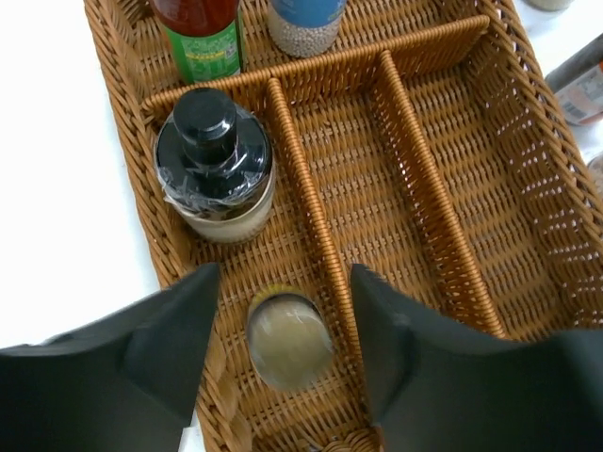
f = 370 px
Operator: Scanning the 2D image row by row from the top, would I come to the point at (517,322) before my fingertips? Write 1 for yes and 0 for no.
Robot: 0
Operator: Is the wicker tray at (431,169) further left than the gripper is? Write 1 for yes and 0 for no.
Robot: 0
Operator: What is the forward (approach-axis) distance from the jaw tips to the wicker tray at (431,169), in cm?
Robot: 10.6
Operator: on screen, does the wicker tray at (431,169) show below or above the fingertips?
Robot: above
